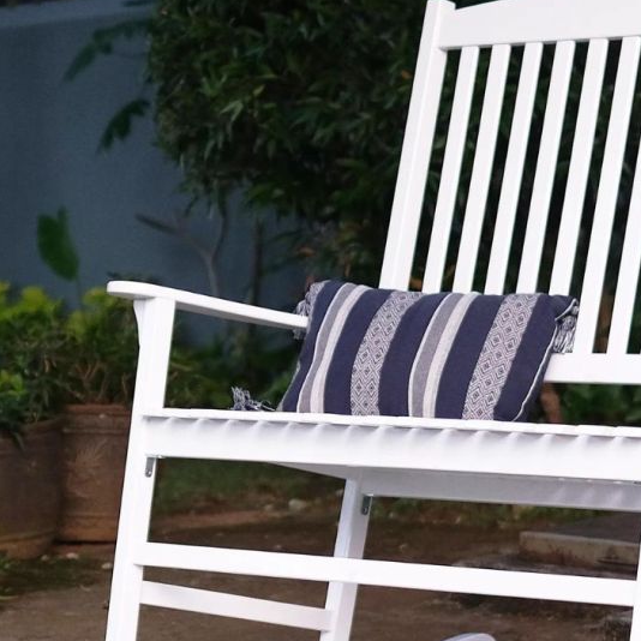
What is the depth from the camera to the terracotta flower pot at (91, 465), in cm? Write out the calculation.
Opposite edges: (97, 404), (92, 544)
Physical size across the line of sight: about 35.6 cm
Size in pixels = sqrt((97 - 92)^2 + (544 - 404)^2) = 140 px
Focal length: about 1590 px
Distance from the camera = focal length * physical size / size in pixels = 1590 * 35.6 / 140 = 404.3 cm
